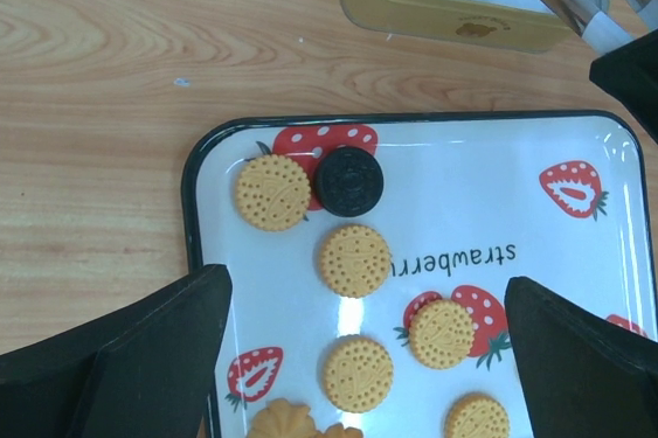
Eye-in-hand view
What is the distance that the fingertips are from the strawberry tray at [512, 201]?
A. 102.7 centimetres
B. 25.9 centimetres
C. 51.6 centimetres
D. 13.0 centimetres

B.

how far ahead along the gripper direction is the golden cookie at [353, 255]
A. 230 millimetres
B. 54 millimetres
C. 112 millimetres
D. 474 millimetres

C.

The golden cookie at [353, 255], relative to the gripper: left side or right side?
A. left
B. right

A.

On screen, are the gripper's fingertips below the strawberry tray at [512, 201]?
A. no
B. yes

B.

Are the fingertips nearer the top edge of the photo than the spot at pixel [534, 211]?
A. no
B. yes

A.

